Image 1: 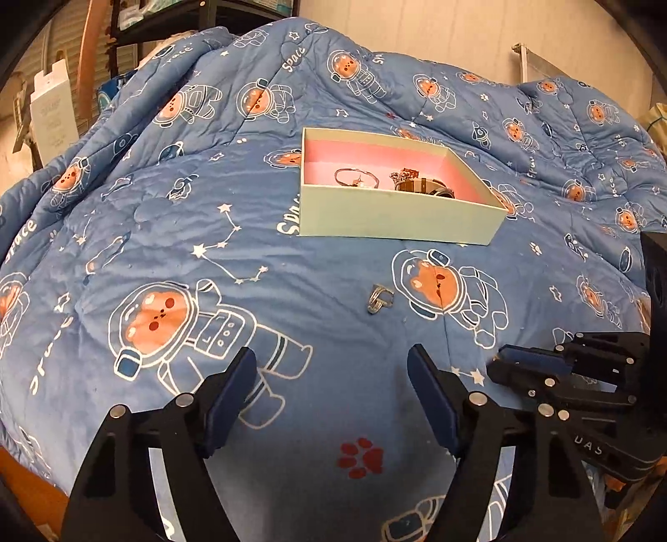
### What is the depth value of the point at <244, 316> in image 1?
approx. 14.5 centimetres

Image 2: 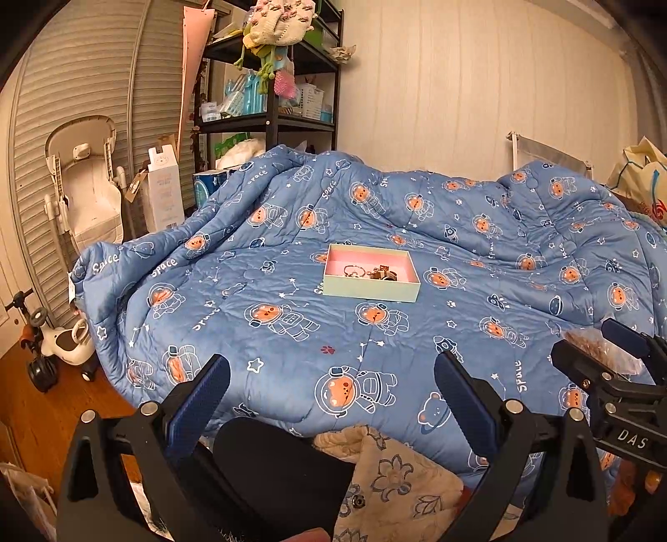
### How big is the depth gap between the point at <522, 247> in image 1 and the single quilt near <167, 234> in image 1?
approx. 4.5 centimetres

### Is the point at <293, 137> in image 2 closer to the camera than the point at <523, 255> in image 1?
no

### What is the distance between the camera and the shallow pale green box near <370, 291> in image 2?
approx. 51.6 centimetres

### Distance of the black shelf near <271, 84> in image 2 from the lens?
approx. 76.7 centimetres

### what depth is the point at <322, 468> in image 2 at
approx. 25.4 centimetres

